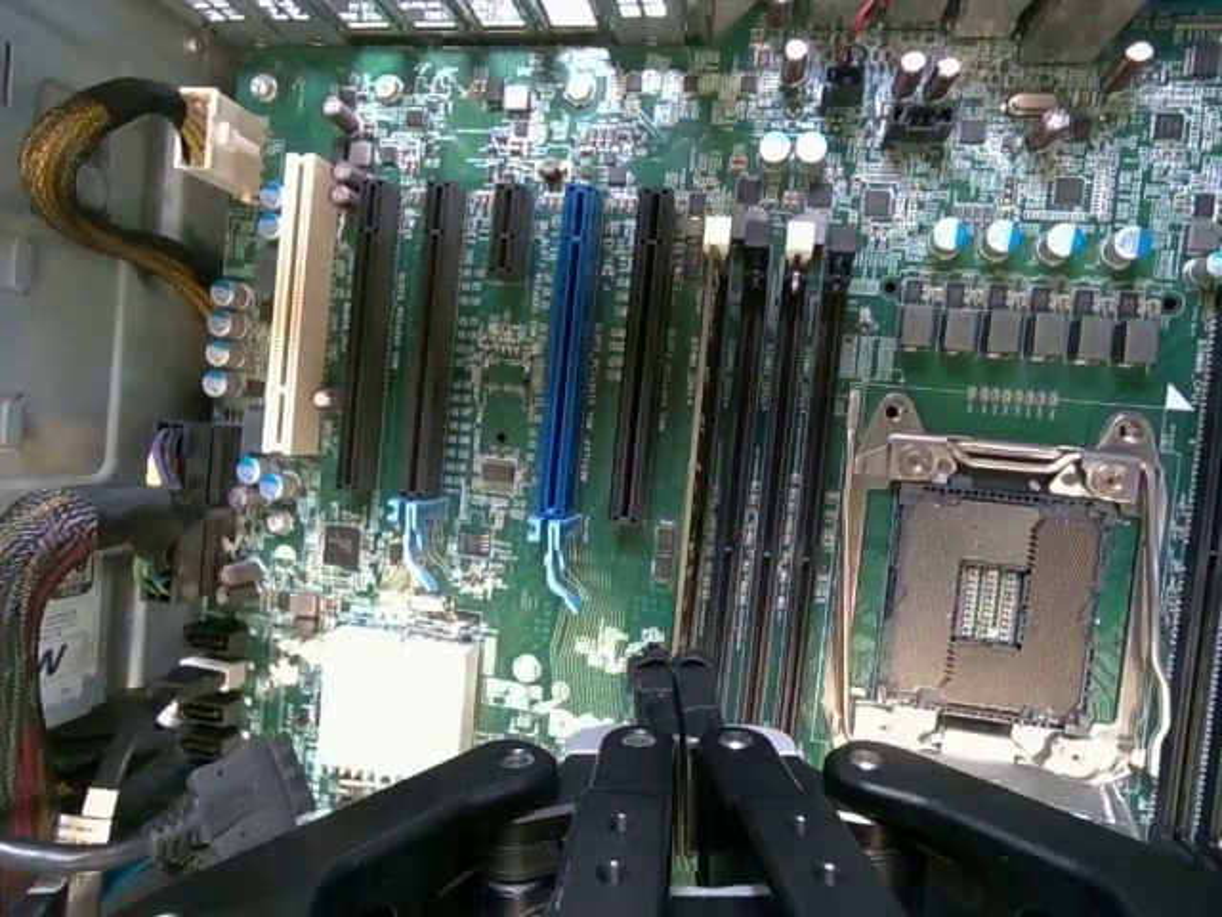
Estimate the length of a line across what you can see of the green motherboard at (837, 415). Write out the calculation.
True size ~ 23.2 cm
Edges: (316, 400), (1198, 426)
Size in pixels = sqrt((1198 - 316)**2 + (426 - 400)**2) = 882 px
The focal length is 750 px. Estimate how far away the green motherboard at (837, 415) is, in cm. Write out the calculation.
Depth = focal length * true size / size in pixels = 750 * 23.2 / 882 = 19.7 cm
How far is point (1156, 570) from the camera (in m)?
0.182
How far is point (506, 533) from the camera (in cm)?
21.9
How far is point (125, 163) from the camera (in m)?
0.205
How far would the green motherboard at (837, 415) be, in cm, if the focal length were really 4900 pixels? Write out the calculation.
Depth = focal length * true size / size in pixels = 4900 * 23.2 / 882 = 128.9 cm
